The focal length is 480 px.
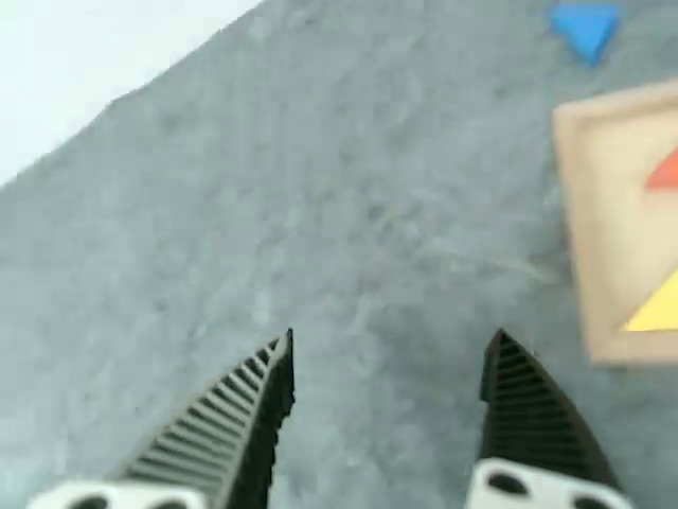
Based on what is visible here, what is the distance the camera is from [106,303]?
24.1 cm

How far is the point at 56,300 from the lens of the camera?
25.5 centimetres

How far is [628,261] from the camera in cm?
16.3

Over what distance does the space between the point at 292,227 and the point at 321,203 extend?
0.057ft

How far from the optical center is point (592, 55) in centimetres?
20.1

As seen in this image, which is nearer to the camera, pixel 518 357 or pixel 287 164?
pixel 518 357

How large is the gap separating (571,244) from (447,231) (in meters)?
0.044

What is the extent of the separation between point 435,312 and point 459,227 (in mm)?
36

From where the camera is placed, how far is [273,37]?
0.280 m

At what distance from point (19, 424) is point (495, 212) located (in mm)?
236

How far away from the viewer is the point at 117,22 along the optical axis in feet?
0.992

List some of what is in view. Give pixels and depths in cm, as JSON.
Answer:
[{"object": "tray", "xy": [604, 212], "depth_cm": 17.3}]

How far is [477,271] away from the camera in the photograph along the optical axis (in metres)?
0.181

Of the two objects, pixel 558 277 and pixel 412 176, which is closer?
pixel 558 277

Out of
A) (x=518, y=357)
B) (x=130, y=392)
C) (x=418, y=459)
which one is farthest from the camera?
(x=130, y=392)

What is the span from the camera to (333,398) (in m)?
0.179

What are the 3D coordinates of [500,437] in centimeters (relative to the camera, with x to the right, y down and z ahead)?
(2.9, 3.2, 8.1)

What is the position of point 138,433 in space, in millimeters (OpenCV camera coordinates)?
(-79, 77, 201)
